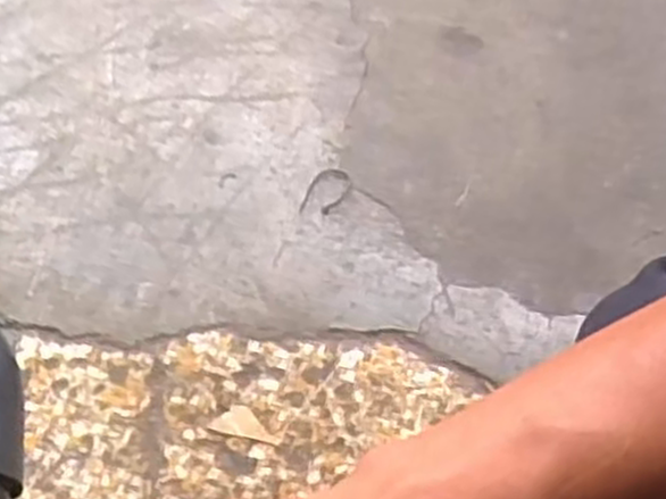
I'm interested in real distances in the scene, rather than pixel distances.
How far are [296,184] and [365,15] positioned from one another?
0.29 metres

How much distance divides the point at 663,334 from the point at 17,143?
0.85 meters

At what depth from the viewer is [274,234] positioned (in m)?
0.94

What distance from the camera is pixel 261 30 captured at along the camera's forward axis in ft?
3.70

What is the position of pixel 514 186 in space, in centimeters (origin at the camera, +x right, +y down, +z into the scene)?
(18.8, -6.4, 94.7)

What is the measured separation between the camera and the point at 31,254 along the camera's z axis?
94.5 centimetres

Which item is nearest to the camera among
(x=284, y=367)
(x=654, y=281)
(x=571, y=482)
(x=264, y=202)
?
(x=571, y=482)

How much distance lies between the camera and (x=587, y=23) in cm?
109.0

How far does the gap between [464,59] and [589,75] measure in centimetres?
14.3

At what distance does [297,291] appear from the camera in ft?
2.94

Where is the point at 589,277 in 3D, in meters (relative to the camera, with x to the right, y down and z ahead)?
(0.251, 0.027, 0.878)

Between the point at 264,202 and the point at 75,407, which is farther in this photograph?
the point at 264,202

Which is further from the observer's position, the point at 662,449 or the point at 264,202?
the point at 264,202

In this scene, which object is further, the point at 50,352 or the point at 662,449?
the point at 50,352

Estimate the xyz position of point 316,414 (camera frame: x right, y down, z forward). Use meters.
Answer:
(-0.015, 0.150, 0.827)

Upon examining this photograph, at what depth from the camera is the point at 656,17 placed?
3.580 ft

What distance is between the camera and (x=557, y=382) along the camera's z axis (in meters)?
0.32

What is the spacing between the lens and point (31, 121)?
3.459 feet

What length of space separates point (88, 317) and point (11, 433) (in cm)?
55.1

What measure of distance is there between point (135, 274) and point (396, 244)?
255mm

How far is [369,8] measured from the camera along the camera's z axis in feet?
3.78

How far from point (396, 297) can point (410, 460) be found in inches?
22.32

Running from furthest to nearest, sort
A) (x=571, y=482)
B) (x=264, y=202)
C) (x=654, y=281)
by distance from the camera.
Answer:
(x=264, y=202), (x=654, y=281), (x=571, y=482)
